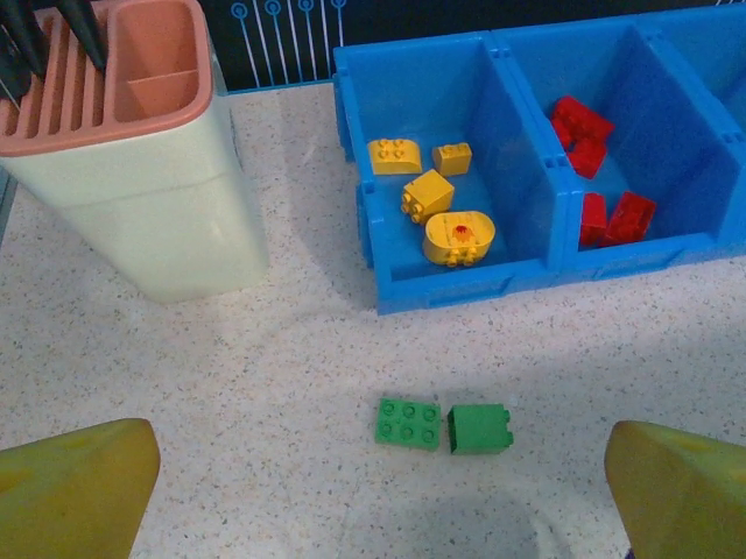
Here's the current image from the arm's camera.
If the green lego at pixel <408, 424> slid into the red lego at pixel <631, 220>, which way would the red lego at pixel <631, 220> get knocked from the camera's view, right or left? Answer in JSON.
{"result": "right"}
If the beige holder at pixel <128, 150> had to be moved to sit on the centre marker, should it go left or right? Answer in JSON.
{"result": "right"}
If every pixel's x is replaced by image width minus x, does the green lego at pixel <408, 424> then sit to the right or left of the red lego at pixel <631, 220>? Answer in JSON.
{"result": "right"}
